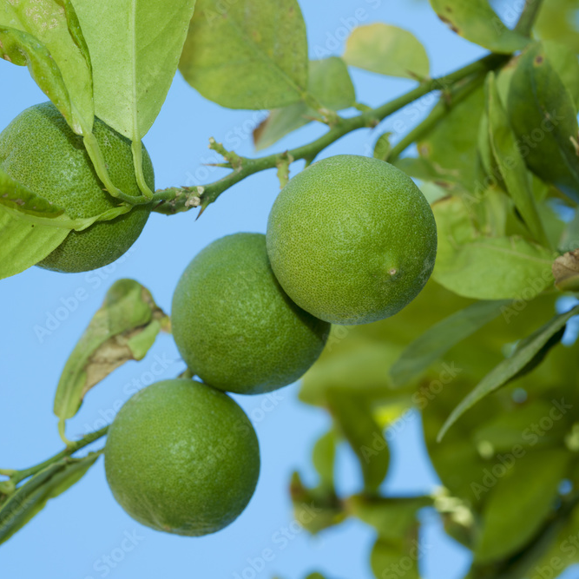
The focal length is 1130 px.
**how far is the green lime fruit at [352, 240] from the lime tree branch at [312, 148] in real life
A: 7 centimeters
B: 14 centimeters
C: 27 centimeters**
A

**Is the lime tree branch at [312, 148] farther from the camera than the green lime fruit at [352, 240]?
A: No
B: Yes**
B

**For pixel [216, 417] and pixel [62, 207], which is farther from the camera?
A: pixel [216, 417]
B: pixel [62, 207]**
A

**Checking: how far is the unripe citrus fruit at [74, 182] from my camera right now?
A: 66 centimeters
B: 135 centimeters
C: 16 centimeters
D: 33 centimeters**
D

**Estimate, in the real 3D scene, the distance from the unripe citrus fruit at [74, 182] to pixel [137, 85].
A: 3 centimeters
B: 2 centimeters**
A

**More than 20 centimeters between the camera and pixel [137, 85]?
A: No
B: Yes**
B

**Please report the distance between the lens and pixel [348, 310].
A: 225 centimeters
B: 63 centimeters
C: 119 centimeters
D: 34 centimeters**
D

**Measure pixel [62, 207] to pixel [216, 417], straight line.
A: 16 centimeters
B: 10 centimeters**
B

